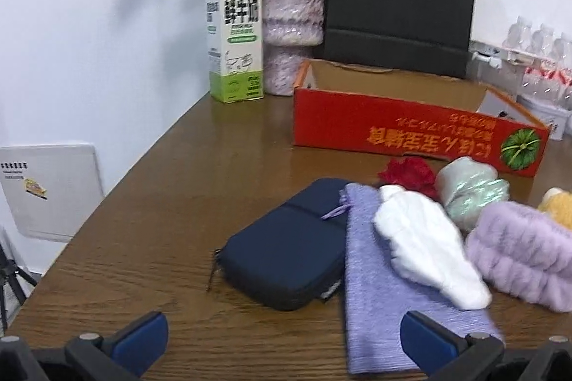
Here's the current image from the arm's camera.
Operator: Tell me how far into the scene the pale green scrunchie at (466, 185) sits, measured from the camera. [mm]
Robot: roughly 277mm
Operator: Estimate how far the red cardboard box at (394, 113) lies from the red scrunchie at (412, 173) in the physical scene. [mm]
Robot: roughly 105mm
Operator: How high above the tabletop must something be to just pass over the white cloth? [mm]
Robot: roughly 41mm
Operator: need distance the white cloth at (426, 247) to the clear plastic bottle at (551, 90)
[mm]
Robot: roughly 675mm
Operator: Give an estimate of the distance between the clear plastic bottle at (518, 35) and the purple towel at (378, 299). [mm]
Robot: roughly 712mm
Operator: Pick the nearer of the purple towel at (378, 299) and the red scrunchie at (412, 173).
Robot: the purple towel
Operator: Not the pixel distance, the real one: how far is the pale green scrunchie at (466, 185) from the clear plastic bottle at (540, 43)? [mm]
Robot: roughly 610mm
